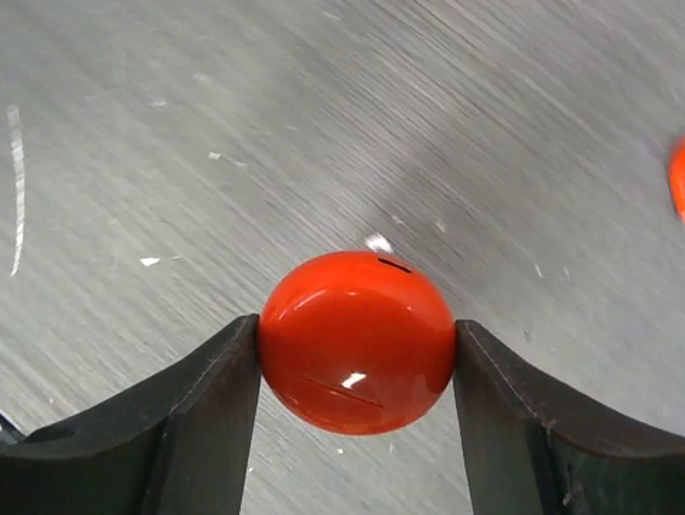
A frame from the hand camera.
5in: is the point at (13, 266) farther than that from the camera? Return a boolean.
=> True
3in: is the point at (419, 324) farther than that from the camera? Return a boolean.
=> True
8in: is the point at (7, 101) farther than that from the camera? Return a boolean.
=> True
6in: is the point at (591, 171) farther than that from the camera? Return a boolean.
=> True
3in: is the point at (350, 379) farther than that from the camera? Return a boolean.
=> True
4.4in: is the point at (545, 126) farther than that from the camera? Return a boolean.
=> True
